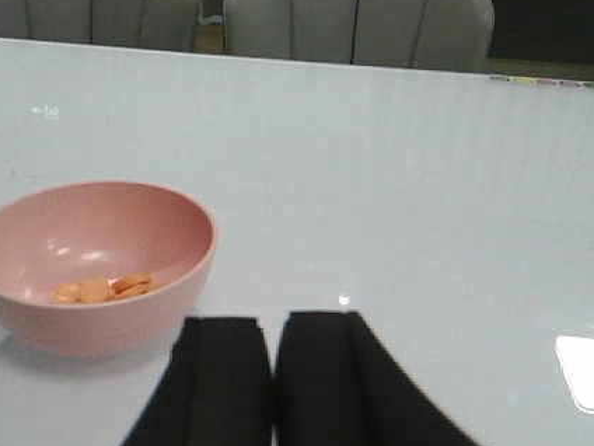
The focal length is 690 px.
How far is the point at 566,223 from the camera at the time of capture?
55.5 cm

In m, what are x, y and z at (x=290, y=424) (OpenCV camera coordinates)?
(-0.001, 0.025, 0.090)

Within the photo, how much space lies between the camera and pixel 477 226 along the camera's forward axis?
0.540 meters

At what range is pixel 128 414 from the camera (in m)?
0.346

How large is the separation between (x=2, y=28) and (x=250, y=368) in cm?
140.9

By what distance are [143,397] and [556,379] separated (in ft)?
0.734

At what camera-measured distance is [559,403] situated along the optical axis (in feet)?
1.244

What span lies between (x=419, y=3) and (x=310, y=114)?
63.5cm

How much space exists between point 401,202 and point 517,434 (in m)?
0.242

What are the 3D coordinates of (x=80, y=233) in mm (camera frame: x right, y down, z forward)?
(-137, 7, 432)

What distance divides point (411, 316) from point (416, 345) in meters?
0.028

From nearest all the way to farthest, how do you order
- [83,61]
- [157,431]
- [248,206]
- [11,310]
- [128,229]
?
1. [157,431]
2. [11,310]
3. [128,229]
4. [248,206]
5. [83,61]

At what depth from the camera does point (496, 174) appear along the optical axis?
2.051 feet

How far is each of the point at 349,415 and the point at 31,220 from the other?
364mm

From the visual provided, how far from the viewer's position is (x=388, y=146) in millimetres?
668

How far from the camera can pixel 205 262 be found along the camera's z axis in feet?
1.173

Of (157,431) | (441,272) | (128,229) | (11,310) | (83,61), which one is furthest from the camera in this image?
(83,61)

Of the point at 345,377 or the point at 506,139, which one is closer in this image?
the point at 345,377

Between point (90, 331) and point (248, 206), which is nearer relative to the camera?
point (90, 331)

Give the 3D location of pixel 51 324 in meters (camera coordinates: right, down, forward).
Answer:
(-0.117, 0.048, 0.328)

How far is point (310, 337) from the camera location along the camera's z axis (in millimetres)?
108

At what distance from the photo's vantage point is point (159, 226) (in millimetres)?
433

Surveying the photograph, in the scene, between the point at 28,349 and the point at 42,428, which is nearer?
the point at 42,428
